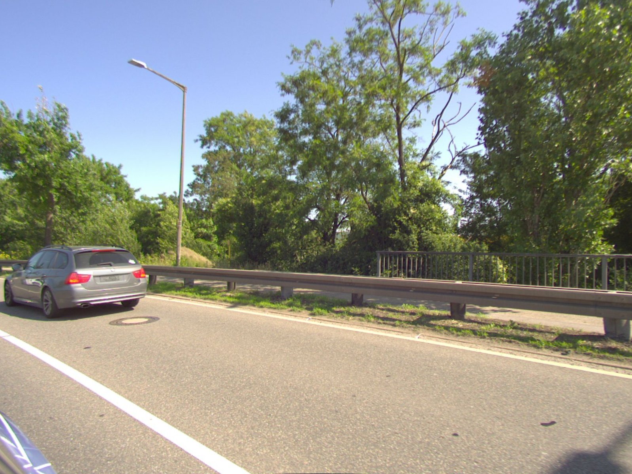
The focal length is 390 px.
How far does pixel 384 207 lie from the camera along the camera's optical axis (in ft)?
38.7

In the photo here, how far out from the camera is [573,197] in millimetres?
8040

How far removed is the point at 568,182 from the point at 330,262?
24.0 ft

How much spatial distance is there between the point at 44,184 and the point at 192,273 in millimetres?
11588

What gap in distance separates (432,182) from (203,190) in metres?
21.3

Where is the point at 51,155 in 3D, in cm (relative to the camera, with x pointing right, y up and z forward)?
(-1159, 348, 1752)

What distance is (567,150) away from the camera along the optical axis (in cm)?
761

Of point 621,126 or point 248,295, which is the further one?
point 248,295

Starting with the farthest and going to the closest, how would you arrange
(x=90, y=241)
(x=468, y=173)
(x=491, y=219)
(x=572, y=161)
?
1. (x=90, y=241)
2. (x=468, y=173)
3. (x=491, y=219)
4. (x=572, y=161)

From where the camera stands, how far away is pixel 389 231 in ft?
38.7

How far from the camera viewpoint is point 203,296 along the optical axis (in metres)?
10.0

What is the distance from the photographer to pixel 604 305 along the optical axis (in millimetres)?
4666

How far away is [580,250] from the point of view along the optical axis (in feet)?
25.9

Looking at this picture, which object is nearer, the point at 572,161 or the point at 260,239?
the point at 572,161

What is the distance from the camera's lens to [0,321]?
7781mm

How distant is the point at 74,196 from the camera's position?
18.3 metres

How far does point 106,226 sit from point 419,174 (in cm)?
2278

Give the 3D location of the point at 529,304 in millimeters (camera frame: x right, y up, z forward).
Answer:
(2835, -866, 5169)

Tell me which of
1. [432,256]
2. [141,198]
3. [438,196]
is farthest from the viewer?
[141,198]

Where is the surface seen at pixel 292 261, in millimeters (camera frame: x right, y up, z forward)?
(-845, -853, 14113)

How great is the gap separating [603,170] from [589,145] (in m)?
0.55

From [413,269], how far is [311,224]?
4.72 meters

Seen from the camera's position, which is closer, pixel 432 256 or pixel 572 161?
pixel 572 161
